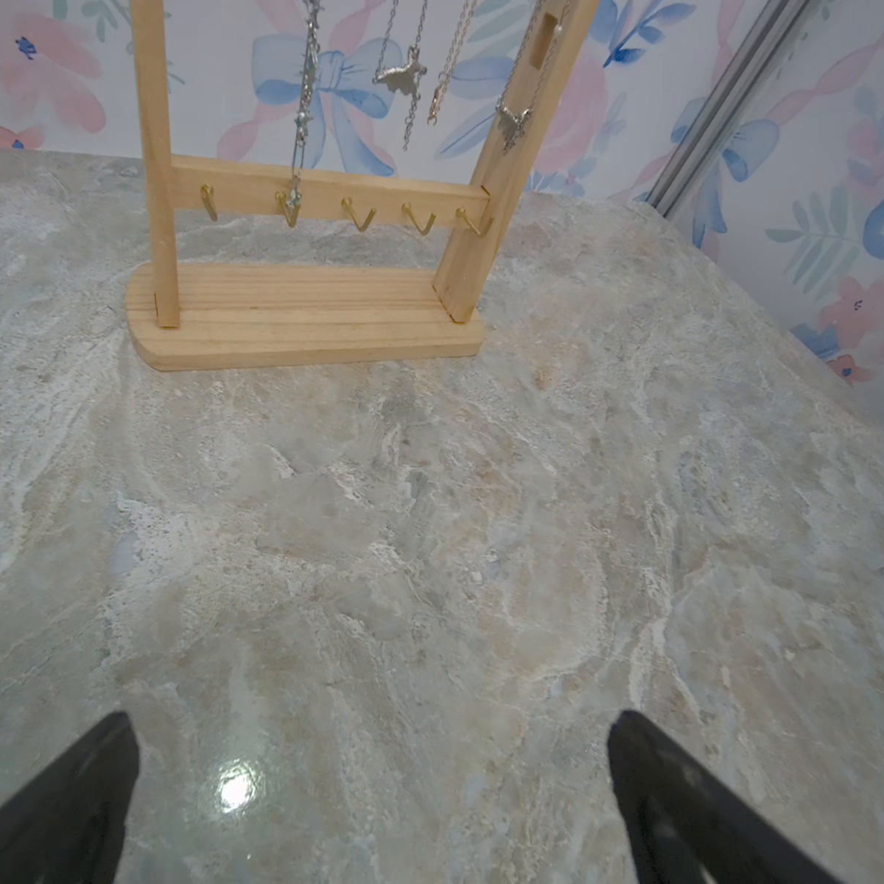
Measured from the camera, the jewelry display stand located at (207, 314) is 31.5 cm away.
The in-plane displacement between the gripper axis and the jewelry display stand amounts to 10.8 cm to the left and 1.7 cm up.
